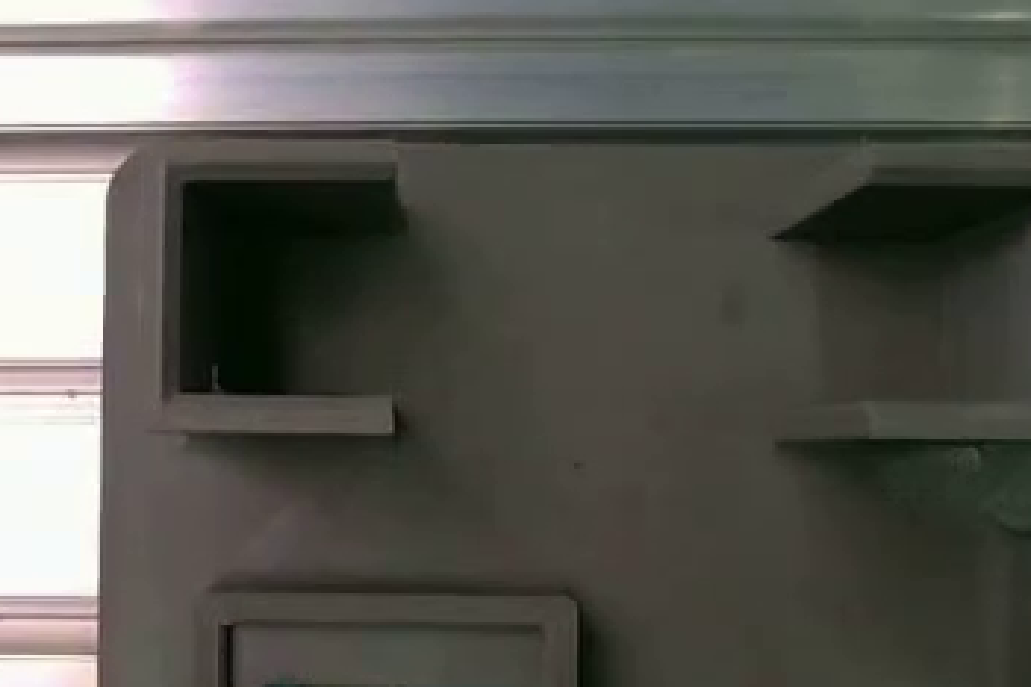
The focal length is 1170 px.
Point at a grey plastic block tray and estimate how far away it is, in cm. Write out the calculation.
Location: (511, 647)
Edge pixels: (203, 647), (575, 654)
Size in pixels = sqrt((575 - 203)^2 + (654 - 647)^2) = 372 px
Actual size ≈ 5.6 cm
Distance from the camera = focal length * actual size / size in pixels = 1170 * 5.6 / 372 = 17.6 cm
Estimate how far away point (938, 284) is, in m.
0.185
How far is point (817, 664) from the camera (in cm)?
18.5
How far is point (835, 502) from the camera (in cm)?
18.6
